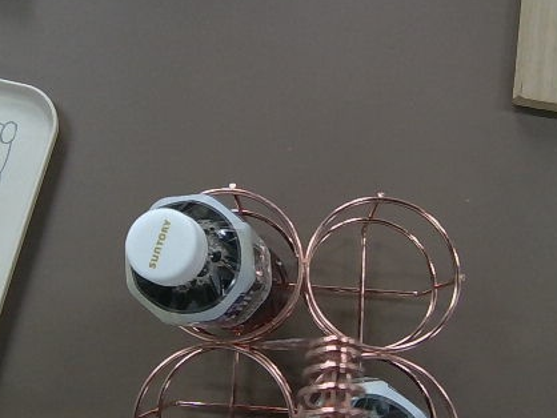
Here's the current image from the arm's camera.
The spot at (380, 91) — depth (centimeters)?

Roughly 48.9 cm.

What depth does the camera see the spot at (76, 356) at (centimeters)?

Roughly 45.4 cm.

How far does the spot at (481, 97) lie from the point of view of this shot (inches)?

Roughly 19.2 in.

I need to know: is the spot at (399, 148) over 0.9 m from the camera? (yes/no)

No.

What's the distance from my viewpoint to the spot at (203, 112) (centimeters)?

Roughly 48.8 cm.

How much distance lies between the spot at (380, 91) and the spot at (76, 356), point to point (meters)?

Roughly 0.306 m.

